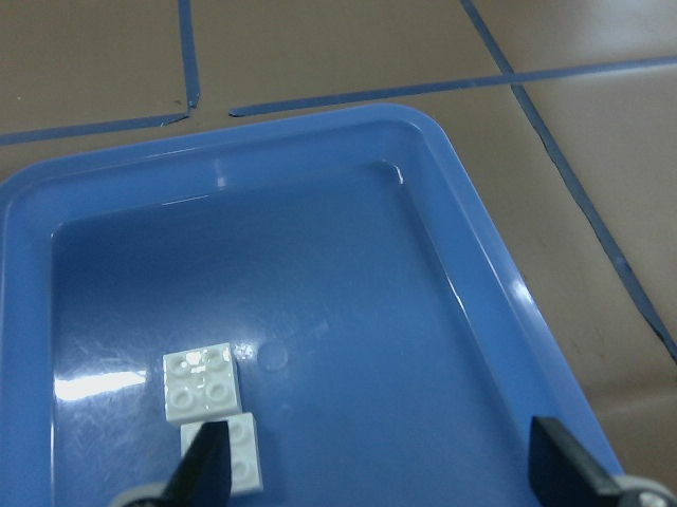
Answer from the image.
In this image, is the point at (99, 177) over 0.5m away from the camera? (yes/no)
No
